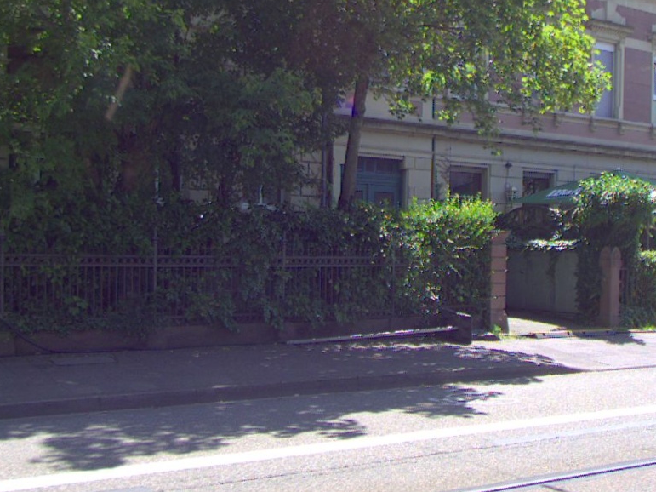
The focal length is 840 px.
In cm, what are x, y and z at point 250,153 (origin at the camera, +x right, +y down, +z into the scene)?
(-95, -108, 1018)

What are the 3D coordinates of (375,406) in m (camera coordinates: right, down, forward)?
(0.46, 1.53, 8.32)

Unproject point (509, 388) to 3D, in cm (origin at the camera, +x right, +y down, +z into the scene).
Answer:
(206, 156, 963)

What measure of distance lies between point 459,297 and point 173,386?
6.81 metres

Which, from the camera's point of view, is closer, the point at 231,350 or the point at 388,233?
the point at 231,350

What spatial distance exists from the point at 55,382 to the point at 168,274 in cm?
292

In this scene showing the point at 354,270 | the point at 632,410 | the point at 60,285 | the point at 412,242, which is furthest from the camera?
the point at 412,242

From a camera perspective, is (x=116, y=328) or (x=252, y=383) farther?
(x=116, y=328)

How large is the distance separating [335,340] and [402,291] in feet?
4.97

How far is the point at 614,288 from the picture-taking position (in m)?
16.2

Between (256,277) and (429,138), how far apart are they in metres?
10.3

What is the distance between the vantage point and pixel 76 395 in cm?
808

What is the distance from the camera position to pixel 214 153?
35.9 feet

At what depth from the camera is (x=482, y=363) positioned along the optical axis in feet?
35.9

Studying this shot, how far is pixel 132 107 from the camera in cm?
1043

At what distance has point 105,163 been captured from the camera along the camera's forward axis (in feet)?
37.3

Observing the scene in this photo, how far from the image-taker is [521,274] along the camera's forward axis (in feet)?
57.5

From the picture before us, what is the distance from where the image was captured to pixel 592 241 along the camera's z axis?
16346 mm

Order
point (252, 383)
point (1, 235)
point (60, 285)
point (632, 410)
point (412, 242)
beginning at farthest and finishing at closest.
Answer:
point (412, 242) > point (60, 285) > point (1, 235) > point (252, 383) > point (632, 410)

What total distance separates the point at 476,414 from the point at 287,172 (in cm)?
554

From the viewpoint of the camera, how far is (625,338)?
14.6m

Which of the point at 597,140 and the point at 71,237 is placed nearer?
the point at 71,237

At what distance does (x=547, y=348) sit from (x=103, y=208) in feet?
22.6
